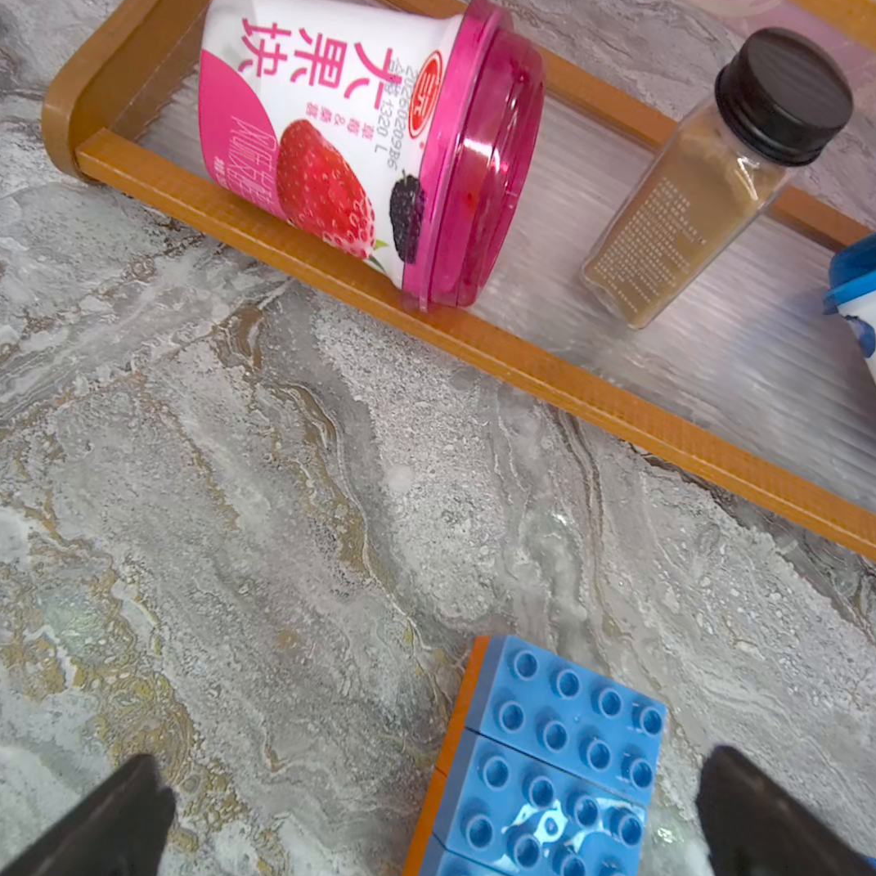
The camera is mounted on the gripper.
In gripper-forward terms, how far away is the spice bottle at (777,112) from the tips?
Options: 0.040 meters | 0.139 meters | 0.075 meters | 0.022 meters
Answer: 0.139 meters
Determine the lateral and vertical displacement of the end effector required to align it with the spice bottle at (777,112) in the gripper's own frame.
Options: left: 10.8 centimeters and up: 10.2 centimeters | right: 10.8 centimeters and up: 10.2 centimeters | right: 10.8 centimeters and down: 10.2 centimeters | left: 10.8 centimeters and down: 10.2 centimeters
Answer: right: 10.8 centimeters and up: 10.2 centimeters
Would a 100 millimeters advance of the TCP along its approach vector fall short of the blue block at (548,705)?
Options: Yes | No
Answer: No
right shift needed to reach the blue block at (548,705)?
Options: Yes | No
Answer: Yes
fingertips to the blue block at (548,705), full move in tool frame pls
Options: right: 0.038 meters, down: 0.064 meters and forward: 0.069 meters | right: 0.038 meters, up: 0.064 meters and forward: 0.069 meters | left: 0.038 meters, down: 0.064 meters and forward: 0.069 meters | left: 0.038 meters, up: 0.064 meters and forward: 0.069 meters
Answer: right: 0.038 meters, down: 0.064 meters and forward: 0.069 meters
